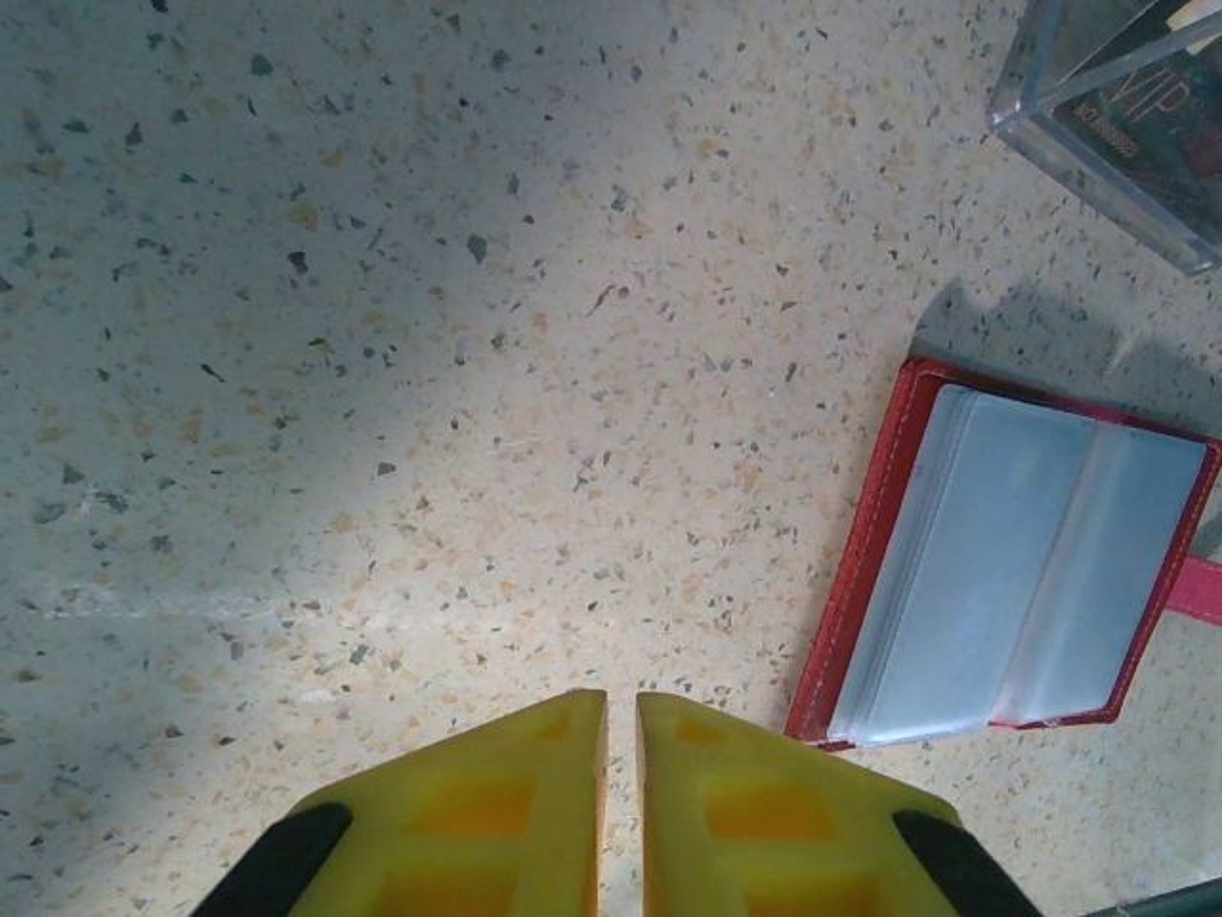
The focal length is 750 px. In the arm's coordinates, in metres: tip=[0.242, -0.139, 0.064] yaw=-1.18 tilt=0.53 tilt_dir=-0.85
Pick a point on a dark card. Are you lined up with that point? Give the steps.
Dark card: at (1144, 140)
Where the gripper would land: (479, 562)
Gap right in the picture ≈ 0.156 m
Gap up in the picture ≈ 0.079 m
Picture right, in the arm's axes = (cos(yaw), sin(yaw)) = (cos(-1.18), sin(-1.18)) = (0.381, -0.925)
Picture up, in the arm's axes = (-sin(yaw), cos(yaw)) = (0.925, 0.381)
Move = gap right × picture right + gap up × picture up = 0.156 × (0.381, -0.925) + 0.079 × (0.925, 0.381) = (0.133, -0.114) m
New position = tip + move = (0.242, -0.139) + (0.133, -0.114) = (0.375, -0.253) m
Distance to move = √(0.133² + (-0.114)²) = 0.175 m
Lined up (within 0.02 m)? 0.175 ≥ 0.02, so no
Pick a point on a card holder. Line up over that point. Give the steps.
Card holder: at (1022, 575)
Where the gripper would land: (479, 562)
Gap right in the picture ≈ 0.150 m
Gap up in the picture ≈ -0.033 m
Picture right, in the arm's axes = (cos(yaw), sin(yaw)) = (cos(-1.18), sin(-1.18)) = (0.381, -0.925)
Picture up, in the arm's axes = (-sin(yaw), cos(yaw)) = (0.925, 0.381)
Move = gap right × picture right + gap up × picture up = 0.150 × (0.381, -0.925) + (-0.033) × (0.925, 0.381) = (0.027, -0.151) m
New position = tip + move = (0.242, -0.139) + (0.027, -0.151) = (0.269, -0.290) m
Distance to move = √(0.027² + (-0.151)²) = 0.153 m
Lined up to begin with (within 0.02 m)? 0.153 ≥ 0.02, so no
